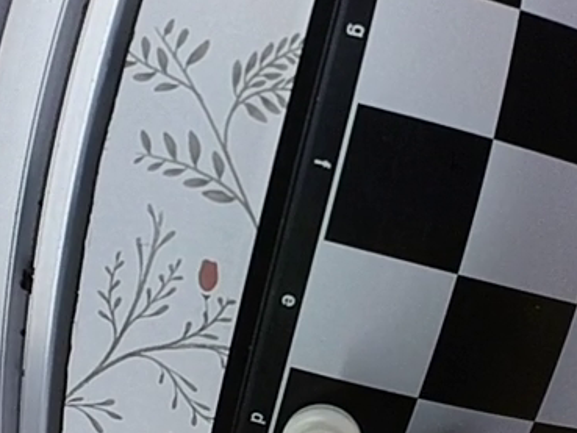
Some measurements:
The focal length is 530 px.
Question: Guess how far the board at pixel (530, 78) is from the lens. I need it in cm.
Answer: Approx. 11.0 cm

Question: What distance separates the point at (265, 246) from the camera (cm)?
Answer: Approx. 12.1 cm

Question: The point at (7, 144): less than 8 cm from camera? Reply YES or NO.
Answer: NO

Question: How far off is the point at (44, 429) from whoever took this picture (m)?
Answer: Approx. 0.152 m

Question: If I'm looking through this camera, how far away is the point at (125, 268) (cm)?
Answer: Approx. 14.3 cm

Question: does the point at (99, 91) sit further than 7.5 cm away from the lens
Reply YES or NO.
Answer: YES

